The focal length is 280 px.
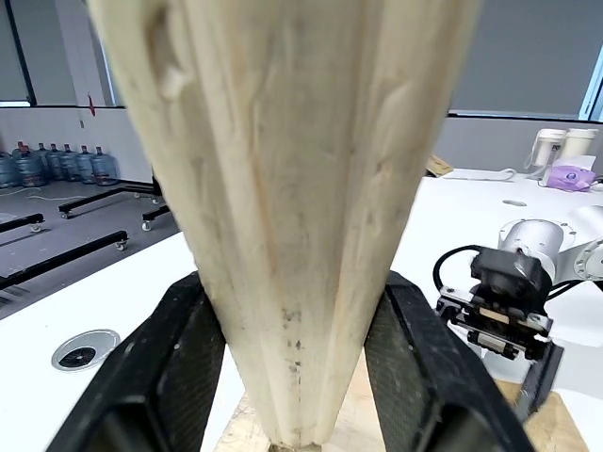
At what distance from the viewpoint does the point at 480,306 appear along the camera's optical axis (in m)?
0.24

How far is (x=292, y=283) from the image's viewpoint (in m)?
0.06

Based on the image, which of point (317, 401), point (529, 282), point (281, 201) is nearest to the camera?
point (281, 201)

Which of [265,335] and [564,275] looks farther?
[564,275]

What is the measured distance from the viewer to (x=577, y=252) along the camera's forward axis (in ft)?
0.88

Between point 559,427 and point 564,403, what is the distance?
0.113 ft

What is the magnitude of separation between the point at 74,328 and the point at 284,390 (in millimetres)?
339

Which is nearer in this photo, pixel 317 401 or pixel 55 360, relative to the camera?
pixel 317 401

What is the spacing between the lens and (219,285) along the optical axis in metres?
0.06

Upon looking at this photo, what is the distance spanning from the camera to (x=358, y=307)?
0.07 m

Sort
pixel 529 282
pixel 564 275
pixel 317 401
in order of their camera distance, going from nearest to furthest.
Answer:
pixel 317 401
pixel 529 282
pixel 564 275

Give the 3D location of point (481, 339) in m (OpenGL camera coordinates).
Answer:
(0.153, -0.079, -0.244)

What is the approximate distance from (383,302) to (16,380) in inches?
13.81

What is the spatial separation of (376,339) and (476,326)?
0.22m

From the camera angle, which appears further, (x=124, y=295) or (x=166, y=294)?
(x=124, y=295)

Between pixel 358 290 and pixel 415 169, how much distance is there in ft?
0.09

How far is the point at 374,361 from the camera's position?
3.06 inches

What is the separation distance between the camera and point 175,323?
62 mm

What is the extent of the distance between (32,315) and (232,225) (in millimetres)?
419

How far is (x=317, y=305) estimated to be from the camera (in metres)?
0.07

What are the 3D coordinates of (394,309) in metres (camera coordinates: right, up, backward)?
(0.021, -0.015, -0.066)

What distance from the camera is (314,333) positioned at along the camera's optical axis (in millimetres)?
72

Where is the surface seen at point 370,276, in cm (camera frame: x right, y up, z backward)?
(1.5, -0.6, -6.1)
